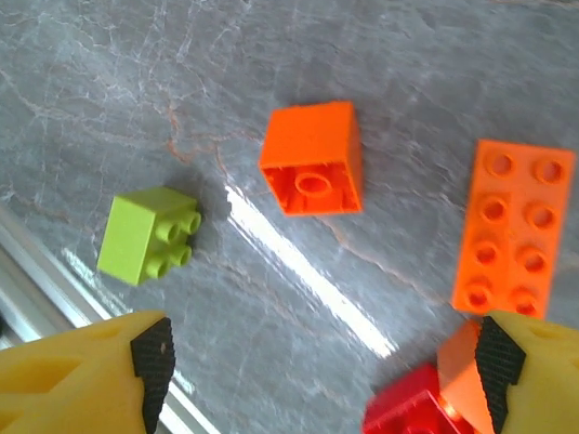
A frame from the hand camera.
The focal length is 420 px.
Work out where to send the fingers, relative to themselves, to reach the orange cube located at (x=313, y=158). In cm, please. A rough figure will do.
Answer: 0 centimeters to the left, 1 centimeter up and 6 centimeters forward to get there.
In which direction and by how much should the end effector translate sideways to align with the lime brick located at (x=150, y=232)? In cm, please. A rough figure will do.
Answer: For the lime brick located at (x=150, y=232): 6 centimeters to the left.
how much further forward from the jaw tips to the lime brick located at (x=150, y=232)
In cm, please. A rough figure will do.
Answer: Approx. 6 centimeters.
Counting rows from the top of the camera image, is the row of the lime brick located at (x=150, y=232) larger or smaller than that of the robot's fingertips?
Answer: The row number is smaller for the lime brick located at (x=150, y=232).
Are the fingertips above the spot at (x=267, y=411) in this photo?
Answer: Yes.
